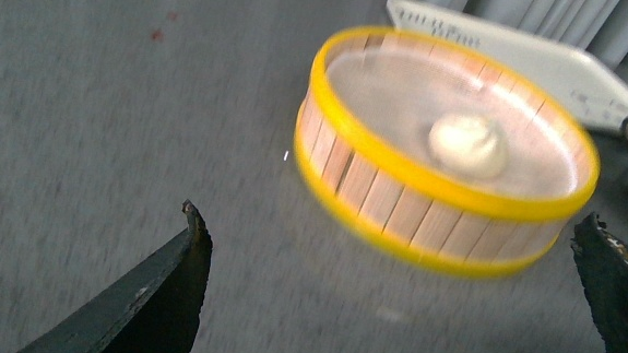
Estimate the round wooden steamer basket near column 450, row 226's real width, not how big it looks in the image.
(A) 356 millimetres
(B) 179 millimetres
B
What depth would a depth sensor at the camera report for the round wooden steamer basket near column 450, row 226?
(A) 248 millimetres
(B) 502 millimetres
A
